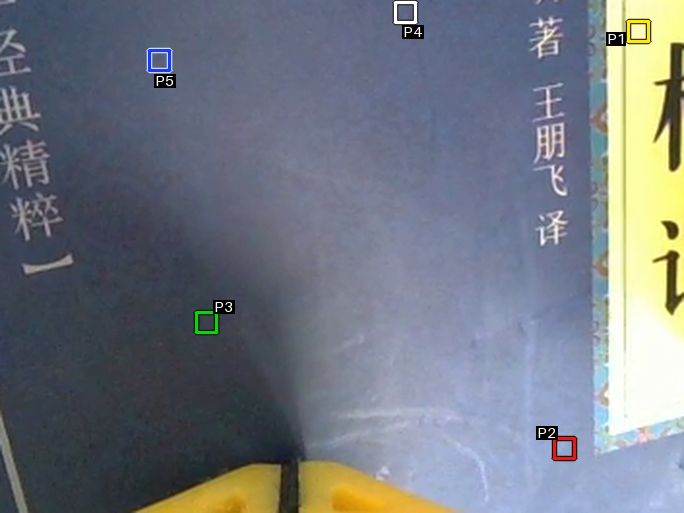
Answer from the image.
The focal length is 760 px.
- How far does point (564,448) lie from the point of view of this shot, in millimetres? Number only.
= 107
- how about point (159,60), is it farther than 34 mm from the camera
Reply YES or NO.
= YES.
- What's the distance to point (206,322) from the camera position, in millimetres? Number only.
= 84
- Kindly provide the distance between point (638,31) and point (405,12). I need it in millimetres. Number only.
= 30
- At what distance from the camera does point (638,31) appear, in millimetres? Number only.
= 93
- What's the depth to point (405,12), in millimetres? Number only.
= 82
